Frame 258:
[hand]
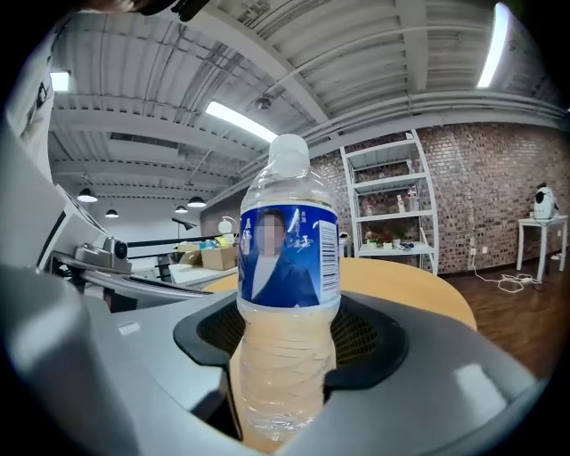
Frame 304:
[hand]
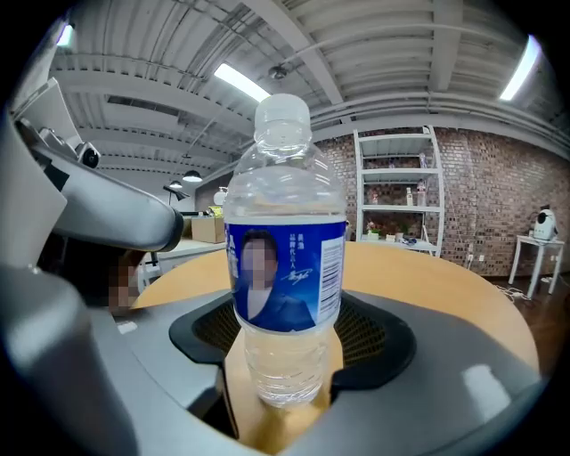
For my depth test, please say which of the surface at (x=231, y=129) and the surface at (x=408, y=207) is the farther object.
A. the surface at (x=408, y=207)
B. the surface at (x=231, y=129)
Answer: B
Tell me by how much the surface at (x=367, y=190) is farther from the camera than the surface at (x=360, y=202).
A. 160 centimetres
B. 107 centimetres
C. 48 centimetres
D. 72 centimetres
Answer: C
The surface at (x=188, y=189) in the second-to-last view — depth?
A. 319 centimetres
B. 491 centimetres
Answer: B
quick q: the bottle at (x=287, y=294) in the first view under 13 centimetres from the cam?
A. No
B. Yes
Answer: B
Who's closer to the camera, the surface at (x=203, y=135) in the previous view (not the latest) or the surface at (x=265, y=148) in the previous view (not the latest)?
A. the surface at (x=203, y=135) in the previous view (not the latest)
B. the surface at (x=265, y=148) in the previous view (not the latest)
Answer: A
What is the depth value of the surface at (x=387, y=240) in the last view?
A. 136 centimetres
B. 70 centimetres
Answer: A
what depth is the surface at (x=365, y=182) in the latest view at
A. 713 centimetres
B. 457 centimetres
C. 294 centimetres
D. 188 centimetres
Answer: D
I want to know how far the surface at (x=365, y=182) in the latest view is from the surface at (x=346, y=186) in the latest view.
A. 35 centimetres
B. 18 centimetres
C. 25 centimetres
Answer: A
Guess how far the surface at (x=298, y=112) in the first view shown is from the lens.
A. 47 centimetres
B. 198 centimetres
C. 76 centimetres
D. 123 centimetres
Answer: B
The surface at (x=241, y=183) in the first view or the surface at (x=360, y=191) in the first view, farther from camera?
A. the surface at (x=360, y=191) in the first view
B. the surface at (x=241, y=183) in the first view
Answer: B
